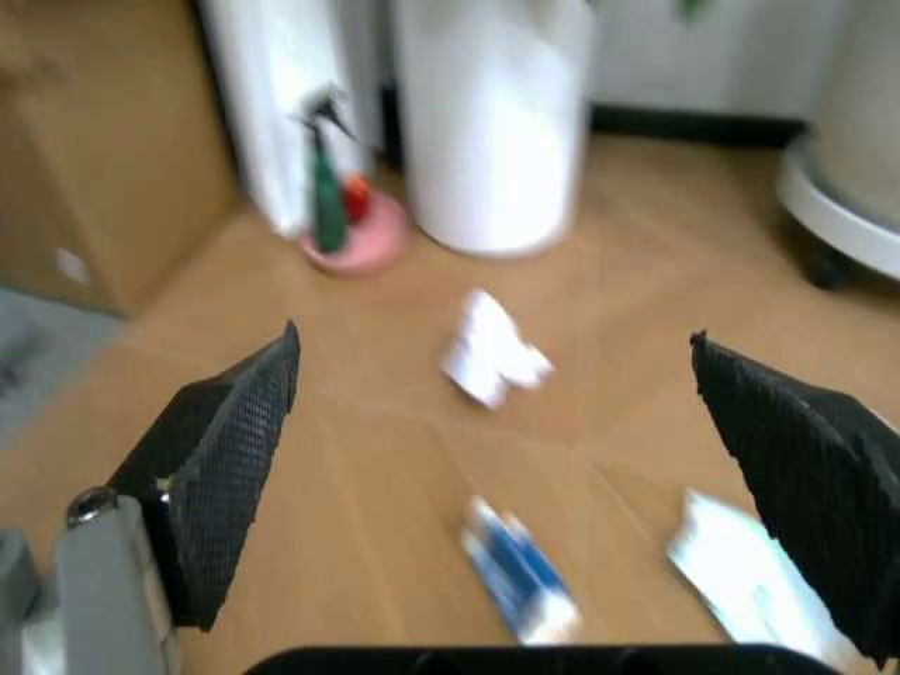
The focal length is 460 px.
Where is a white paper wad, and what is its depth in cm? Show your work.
Location: (491, 353)
Opposite edges: (455, 383), (516, 329)
Size in pixels = sqrt((516 - 455)^2 + (383 - 329)^2) = 81 px
Actual size: about 11.6 cm
Distance from the camera = focal length * actual size / size in pixels = 460 * 11.6 / 81 = 65.9 cm
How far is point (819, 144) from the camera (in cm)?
81.0
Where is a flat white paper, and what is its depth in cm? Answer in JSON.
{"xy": [744, 570], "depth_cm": 50.7}
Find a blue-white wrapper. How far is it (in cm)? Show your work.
Location: (521, 570)
Opposite edges: (488, 589), (544, 557)
Size in pixels = sqrt((544 - 488)^2 + (589 - 557)^2) = 64 px
Actual size: about 7.0 cm
Distance from the camera = focal length * actual size / size in pixels = 460 * 7.0 / 64 = 50.3 cm
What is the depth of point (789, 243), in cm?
89.7
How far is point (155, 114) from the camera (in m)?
0.828
